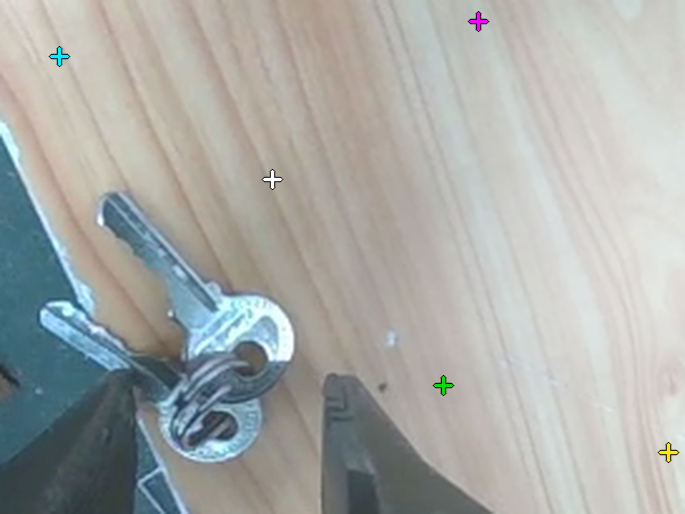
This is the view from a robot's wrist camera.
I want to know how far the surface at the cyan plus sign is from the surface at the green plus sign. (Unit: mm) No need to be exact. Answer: Around 70 mm.
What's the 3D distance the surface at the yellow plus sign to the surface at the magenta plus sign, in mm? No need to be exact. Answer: Around 71 mm.
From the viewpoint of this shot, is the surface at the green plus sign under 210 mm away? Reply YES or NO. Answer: YES.
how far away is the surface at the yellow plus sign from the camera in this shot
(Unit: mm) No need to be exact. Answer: Around 163 mm.
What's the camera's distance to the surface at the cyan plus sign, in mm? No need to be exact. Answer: Around 136 mm.
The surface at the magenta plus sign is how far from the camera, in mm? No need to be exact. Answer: Around 139 mm.
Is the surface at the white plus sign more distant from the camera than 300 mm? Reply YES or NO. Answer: NO.
